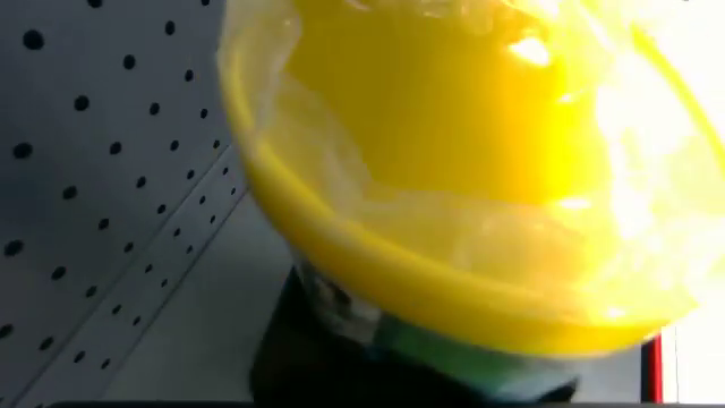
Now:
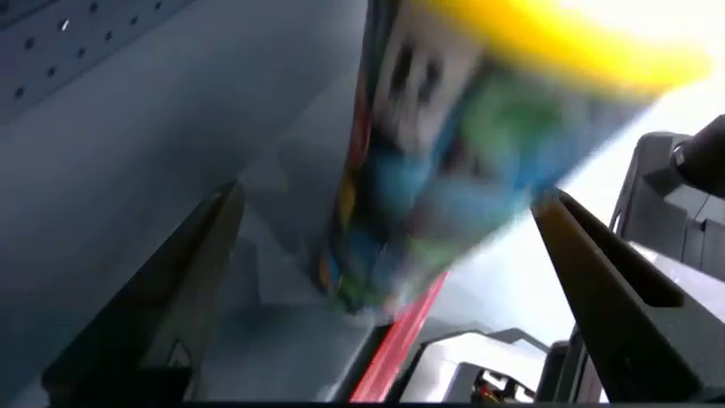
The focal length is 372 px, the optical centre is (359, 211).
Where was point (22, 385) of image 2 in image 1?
out of view
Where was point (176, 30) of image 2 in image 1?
[248, 212]
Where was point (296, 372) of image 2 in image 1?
out of view
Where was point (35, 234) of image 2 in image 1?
out of view
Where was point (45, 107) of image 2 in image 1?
[129, 368]
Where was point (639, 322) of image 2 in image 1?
on the gripper
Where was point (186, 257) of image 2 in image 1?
on the gripper
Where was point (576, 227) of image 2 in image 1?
on the gripper
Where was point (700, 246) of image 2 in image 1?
out of view
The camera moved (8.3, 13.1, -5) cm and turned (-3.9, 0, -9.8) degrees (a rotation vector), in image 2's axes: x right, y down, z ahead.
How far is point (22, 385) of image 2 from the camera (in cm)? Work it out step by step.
Same point in image 1: out of view, so can't triangulate
Depth ≈ 19.7 cm
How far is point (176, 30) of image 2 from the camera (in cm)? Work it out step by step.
Same point in image 1: (248, 212)
Lens distortion: small
Without the rotation = (248, 212) rotated by (3.9, 0, 9.8) degrees = (251, 168)
Disparity in y = 168 − 30 = 138 px
Pixels from centre = 168 − 211 = -43 px
Depth = (focal length × move down − pixels from centre × move ahead) / disparity = (372 × 13.1 − (-43) × (-5)) / 138 = (4873.2 − 215) / 138 = 4658.2 / 138 = 33.8 cm
